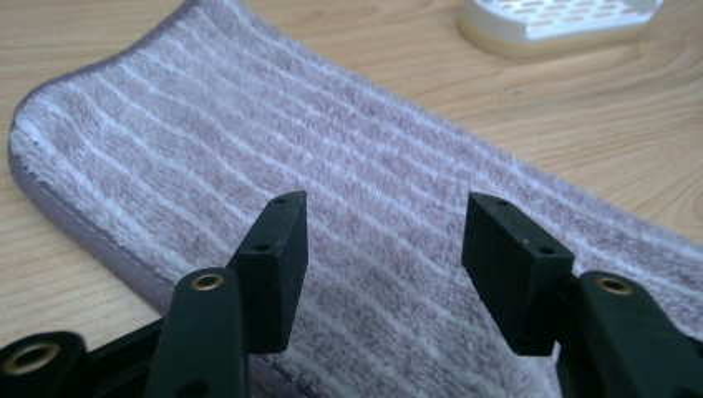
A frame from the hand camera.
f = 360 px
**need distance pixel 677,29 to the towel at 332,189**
36.9cm

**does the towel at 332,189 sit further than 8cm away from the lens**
yes

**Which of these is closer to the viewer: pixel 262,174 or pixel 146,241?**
pixel 146,241

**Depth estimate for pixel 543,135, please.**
20.9cm

